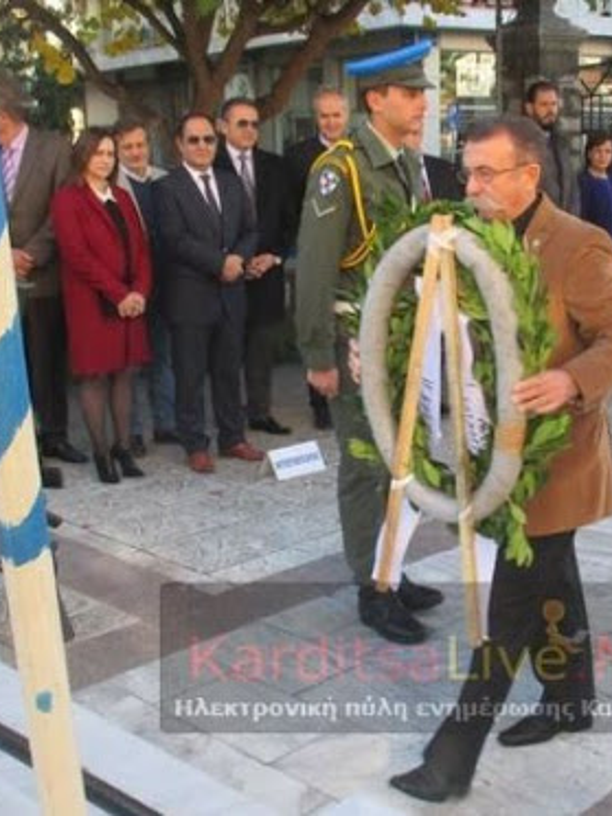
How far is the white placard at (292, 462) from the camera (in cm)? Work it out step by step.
Opposite edges: (270, 467), (323, 454)
Actual size ~ 28.3 cm
Size in pixels = sqrt((323 - 270)**2 + (467 - 454)**2) = 55 px
Focal length ~ 1190 px
Distance = focal length * actual size / size in pixels = 1190 * 28.3 / 55 = 612.3 cm
